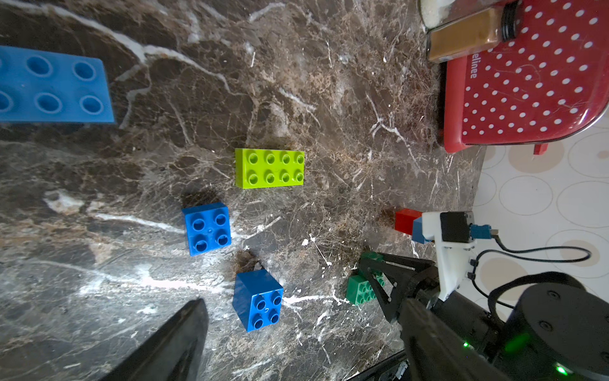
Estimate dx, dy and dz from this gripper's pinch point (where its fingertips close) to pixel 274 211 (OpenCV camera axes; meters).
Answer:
(-0.028, -0.030, 0.129)

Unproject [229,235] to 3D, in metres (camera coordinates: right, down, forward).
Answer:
(-0.060, 0.034, 0.176)

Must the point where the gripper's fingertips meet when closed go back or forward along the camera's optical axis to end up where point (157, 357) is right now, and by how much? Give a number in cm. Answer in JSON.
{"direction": "back", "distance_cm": 3.0}

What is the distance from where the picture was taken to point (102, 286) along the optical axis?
149mm

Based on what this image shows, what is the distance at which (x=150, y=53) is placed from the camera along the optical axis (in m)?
0.146

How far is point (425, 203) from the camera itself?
0.438 metres

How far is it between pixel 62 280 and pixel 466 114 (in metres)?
0.534

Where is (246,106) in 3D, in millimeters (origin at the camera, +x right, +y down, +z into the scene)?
(-49, -70, 191)

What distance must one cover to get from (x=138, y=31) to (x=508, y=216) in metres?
0.867

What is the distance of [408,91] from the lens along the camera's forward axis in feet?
1.112

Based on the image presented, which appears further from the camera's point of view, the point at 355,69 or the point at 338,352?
the point at 338,352

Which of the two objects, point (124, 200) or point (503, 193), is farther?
point (503, 193)

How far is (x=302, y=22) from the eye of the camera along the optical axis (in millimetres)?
211

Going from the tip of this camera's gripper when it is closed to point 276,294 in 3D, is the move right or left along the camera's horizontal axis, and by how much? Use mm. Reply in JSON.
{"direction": "left", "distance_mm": 22}

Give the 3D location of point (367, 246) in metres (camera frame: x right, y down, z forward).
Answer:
(0.104, 0.082, 0.335)

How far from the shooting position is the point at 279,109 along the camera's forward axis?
8.25 inches

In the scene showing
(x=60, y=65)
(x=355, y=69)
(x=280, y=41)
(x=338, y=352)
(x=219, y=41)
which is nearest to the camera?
(x=60, y=65)

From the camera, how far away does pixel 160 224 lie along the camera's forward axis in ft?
0.539

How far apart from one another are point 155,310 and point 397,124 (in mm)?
365

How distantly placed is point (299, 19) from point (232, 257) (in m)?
0.226

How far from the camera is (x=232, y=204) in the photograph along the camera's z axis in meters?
0.196

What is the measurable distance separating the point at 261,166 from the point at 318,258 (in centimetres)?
14.7

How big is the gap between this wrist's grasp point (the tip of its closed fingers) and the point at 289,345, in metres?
0.216

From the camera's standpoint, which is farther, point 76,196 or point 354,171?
point 354,171

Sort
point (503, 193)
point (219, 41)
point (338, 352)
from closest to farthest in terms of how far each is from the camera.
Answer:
point (219, 41), point (338, 352), point (503, 193)

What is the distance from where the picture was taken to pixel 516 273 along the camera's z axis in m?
0.583

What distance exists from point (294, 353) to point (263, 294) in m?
0.146
